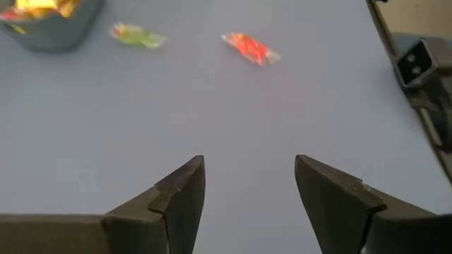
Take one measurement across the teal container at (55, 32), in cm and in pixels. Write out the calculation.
True size ≈ 5.2 cm
Edges: (52, 14), (62, 51)
Apparent size = √((62 − 52)² + (51 − 14)²) = 38 px
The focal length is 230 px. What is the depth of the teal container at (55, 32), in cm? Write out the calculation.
Distance = focal length × true size / apparent size = 230 × 5.2 / 38 = 31.5 cm
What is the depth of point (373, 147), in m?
0.253
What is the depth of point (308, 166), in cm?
8.9
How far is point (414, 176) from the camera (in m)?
0.238
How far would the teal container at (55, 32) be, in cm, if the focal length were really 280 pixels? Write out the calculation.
Distance = focal length × true size / apparent size = 280 × 5.2 / 38 = 38.3 cm
